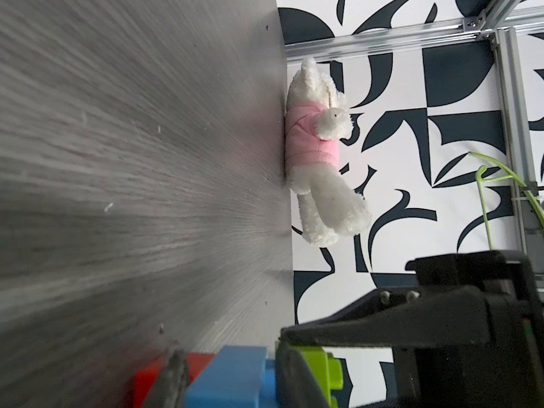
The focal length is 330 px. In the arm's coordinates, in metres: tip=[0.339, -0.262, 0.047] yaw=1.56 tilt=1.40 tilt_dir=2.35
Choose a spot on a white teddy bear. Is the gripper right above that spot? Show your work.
White teddy bear: at (333, 209)
Spot straight below the gripper: (126, 366)
Gap right in the image ≈ 0.394 m
Gap up in the image ≈ 0.131 m
Image right, in the arm's axes = (cos(yaw), sin(yaw)) = (cos(1.56), sin(1.56)) = (0.011, 1.000)
Image up, in the arm's axes = (-sin(yaw), cos(yaw)) = (-1.000, 0.011)
Move = gap right × image right + gap up × image up = 0.394 × (0.011, 1.000) + 0.131 × (-1.000, 0.011) = (-0.127, 0.395) m
Goal = tip + move = (0.339, -0.262) + (-0.127, 0.395) = (0.212, 0.133) m
Length of the move = √((-0.127)² + 0.395²) = 0.415 m
Lined up (within 0.02 m)? 0.415 ≥ 0.02, so no
